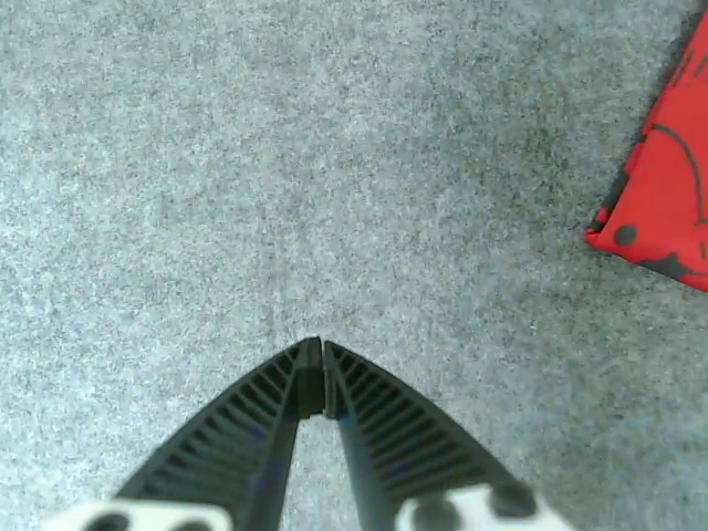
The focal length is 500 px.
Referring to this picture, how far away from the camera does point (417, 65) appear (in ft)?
0.852

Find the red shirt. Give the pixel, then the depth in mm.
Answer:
[664, 188], 235 mm

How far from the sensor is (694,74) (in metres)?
0.234

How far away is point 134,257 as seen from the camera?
0.908 feet

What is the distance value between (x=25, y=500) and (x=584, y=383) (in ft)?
1.058

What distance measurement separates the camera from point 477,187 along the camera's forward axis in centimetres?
26.0

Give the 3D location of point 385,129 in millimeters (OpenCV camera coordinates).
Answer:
(18, -72, 263)

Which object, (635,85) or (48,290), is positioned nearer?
(635,85)

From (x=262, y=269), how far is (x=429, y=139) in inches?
4.42

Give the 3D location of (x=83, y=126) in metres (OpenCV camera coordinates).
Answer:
(-0.148, -0.077, 0.276)

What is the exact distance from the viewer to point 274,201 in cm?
26.8

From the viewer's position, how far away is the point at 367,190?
0.265 meters

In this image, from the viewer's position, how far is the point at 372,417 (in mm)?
97

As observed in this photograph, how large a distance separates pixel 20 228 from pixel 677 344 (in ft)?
1.179

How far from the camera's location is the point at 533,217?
259mm

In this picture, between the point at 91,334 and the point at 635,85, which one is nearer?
the point at 635,85

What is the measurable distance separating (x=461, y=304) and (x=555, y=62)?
0.433ft
